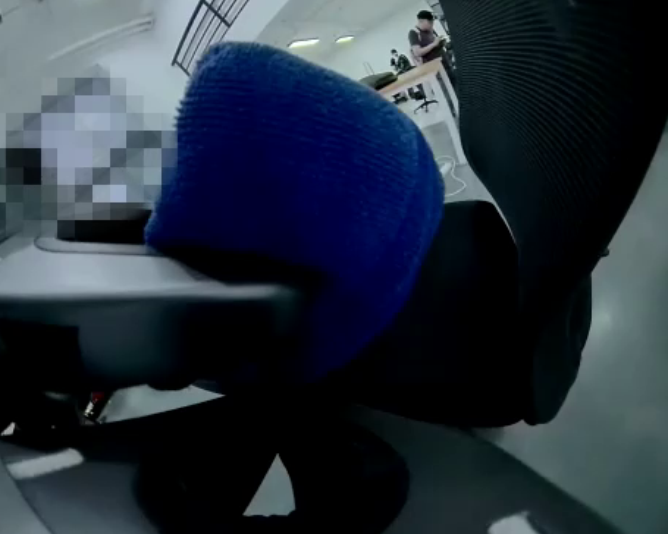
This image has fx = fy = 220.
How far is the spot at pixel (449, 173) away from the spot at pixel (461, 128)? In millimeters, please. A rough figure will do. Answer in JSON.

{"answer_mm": 1508}

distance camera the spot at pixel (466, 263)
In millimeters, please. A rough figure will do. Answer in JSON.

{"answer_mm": 411}

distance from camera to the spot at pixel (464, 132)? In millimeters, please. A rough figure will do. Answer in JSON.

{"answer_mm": 375}

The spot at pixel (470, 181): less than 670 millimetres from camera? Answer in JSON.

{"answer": false}

